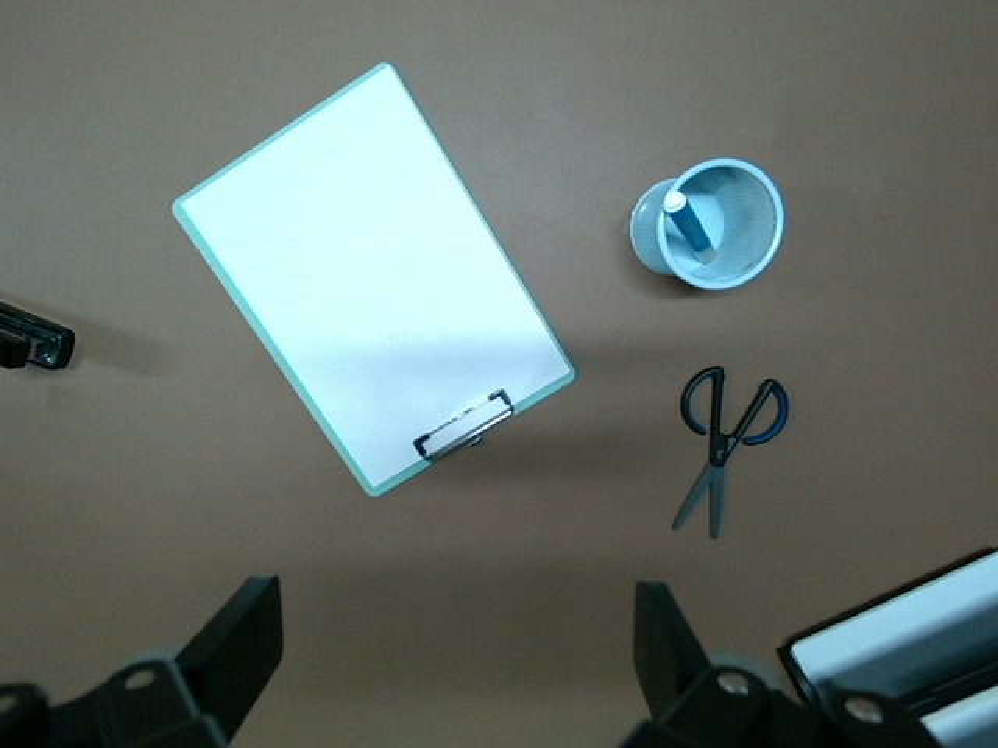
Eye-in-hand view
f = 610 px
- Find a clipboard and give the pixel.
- (368, 275)
